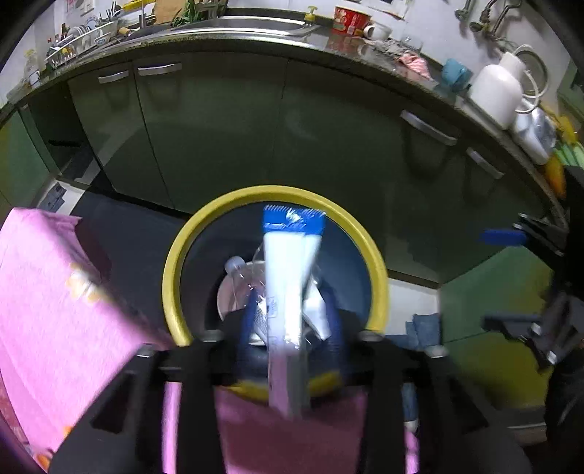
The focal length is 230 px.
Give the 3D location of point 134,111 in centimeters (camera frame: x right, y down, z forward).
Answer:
(-45.6, -37.4, 45.7)

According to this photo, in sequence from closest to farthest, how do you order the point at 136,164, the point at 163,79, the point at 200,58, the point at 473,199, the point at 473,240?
the point at 200,58 < the point at 163,79 < the point at 473,199 < the point at 473,240 < the point at 136,164

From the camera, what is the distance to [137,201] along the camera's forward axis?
3.112ft

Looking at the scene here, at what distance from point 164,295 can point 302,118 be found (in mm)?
423

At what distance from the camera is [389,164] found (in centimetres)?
47.7

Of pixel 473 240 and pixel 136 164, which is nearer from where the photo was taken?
pixel 473 240

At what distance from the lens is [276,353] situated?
0.363 ft

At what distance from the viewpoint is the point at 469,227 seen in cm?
55.7

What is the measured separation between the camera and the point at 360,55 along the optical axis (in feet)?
1.03

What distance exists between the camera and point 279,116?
1.439 feet

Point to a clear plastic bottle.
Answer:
(237, 270)

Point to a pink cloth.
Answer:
(54, 292)

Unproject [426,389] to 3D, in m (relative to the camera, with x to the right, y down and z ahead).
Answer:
(0.045, 0.050, 0.051)

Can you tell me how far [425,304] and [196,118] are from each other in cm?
124.7

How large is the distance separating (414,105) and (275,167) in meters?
0.38

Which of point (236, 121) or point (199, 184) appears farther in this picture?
point (199, 184)

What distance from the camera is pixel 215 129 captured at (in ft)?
1.65

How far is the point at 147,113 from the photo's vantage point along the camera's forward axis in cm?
46.5

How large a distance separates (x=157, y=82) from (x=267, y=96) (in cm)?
29.3
